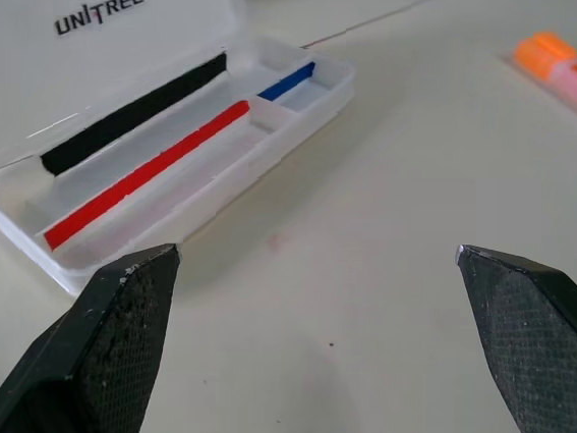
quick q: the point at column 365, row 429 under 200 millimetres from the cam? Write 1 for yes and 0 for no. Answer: 1
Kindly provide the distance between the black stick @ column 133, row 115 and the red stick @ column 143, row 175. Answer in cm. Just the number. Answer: 4.8
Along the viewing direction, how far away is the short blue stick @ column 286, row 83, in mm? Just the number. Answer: 257
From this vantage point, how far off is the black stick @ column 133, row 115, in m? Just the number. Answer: 0.229
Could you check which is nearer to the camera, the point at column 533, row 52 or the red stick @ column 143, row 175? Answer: red stick @ column 143, row 175
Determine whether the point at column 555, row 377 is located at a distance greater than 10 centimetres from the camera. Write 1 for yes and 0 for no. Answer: 0
